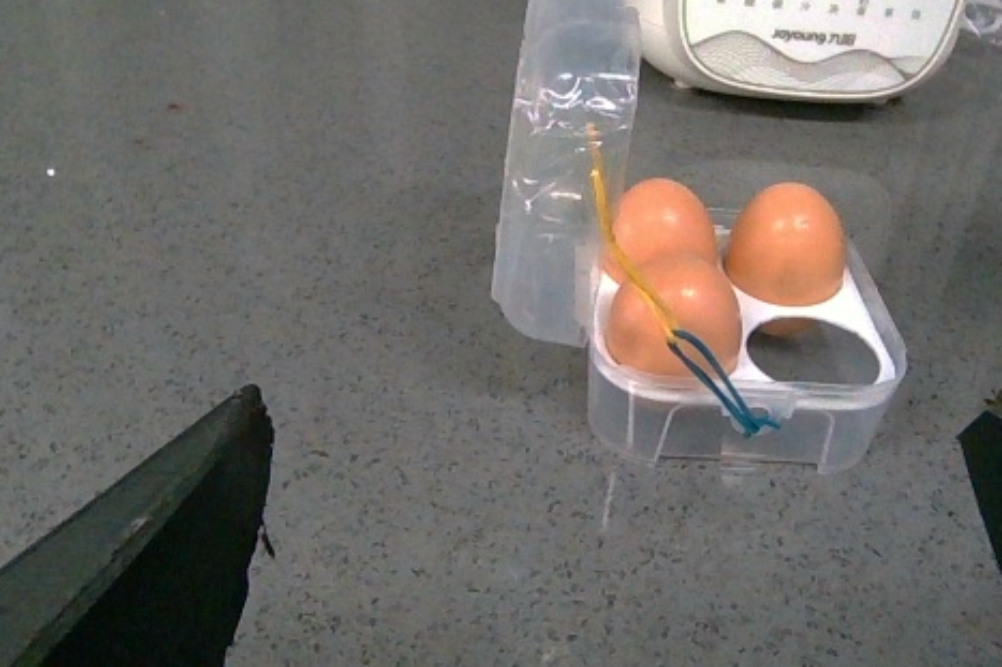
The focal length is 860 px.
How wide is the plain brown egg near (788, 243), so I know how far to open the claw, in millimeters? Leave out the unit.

40

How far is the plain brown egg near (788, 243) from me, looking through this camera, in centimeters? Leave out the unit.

29.9

